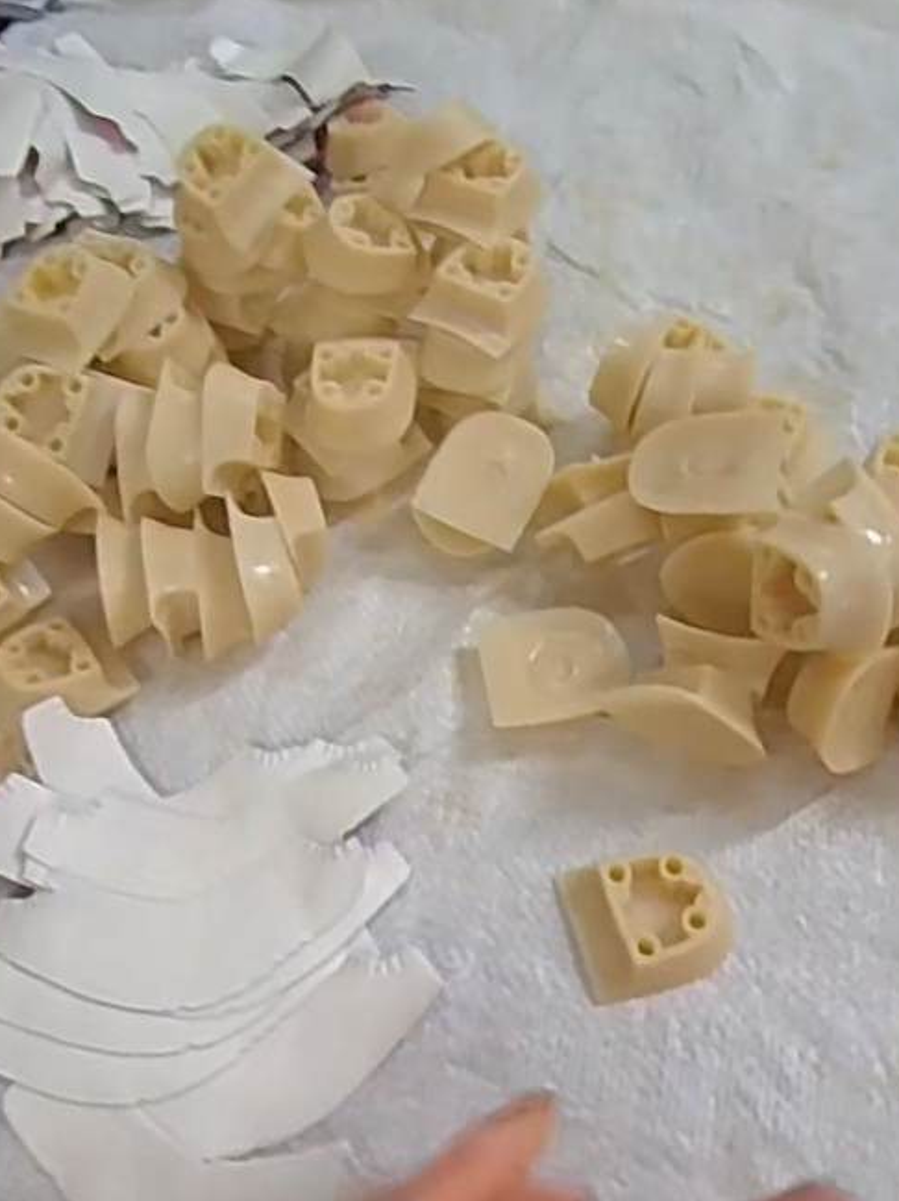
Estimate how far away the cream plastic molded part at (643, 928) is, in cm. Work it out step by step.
Endpoints: (573, 948), (727, 903)
True size ≈ 4.7 cm
Apparent size = √((727 − 573)² + (948 − 903)²) = 160 px
Focal length ≈ 1090 px
Depth = focal length × true size / apparent size = 1090 × 4.7 / 160 = 32.0 cm
